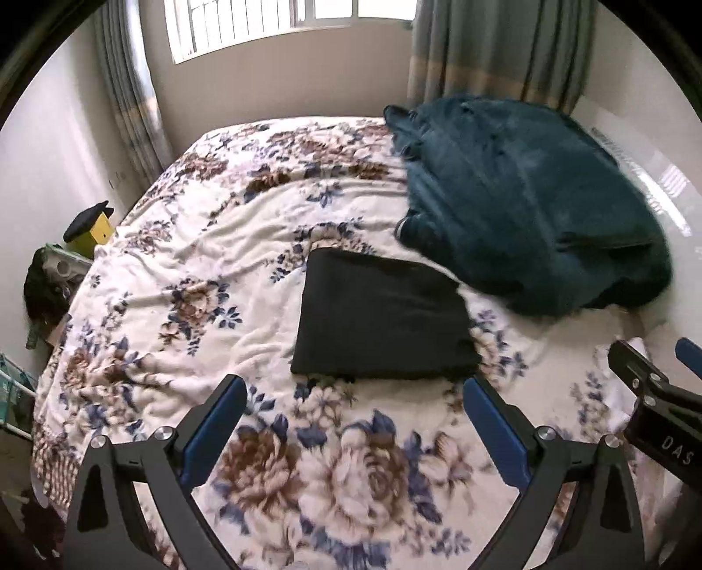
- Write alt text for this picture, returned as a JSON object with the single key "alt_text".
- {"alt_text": "Gripper's view of a flower-patterned bed with a folded black cloth in the middle and a heap of teal fabric near the window."}
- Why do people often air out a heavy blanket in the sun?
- Sunshine and fresh air help dry out any dampness and get rid of musty smells.
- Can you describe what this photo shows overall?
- A bed with a pale, flower-patterned cover sits in a room beneath a window with grey curtains. A folded black cloth lies in the middle of the bed, and a large heap of dark teal fabric is piled toward the upper right. The dark jaws of a gripper with blue pads reach in from the bottom of the view.
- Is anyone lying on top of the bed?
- No, there is nobody on the bed.
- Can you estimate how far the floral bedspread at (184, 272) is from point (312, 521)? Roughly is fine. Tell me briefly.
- Roughly 21 inches in a straight line.
